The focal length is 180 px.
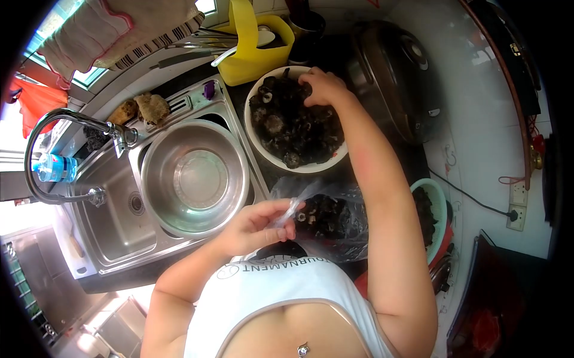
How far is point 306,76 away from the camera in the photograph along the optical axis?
350 mm

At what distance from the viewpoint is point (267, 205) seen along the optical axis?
0.243 meters

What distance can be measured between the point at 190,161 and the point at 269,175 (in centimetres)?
26.7

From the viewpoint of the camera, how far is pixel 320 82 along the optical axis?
1.022 ft

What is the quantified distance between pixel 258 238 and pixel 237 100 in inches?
15.63

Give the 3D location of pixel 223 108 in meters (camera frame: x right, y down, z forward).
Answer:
(-0.147, -0.201, 0.470)

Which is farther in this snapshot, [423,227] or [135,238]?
[135,238]

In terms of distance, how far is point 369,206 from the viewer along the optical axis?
262 millimetres

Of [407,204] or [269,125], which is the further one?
[269,125]

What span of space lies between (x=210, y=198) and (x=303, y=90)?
41.2 cm

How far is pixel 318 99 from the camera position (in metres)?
0.333

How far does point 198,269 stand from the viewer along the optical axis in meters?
0.255

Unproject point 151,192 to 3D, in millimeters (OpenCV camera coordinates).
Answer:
(-369, 34, 449)

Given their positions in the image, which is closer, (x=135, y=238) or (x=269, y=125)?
(x=269, y=125)

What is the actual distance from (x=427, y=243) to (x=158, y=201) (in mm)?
845

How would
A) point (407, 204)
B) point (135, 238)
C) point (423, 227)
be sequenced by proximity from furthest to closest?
point (135, 238), point (423, 227), point (407, 204)

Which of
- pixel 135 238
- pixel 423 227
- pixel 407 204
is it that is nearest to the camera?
pixel 407 204

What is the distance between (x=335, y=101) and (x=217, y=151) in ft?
1.243

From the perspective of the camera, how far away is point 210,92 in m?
0.440

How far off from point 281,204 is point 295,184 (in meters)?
0.195

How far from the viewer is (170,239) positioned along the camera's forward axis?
0.452 meters

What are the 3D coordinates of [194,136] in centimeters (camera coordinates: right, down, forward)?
(-24.1, -13.2, 49.4)

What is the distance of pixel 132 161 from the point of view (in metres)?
0.436
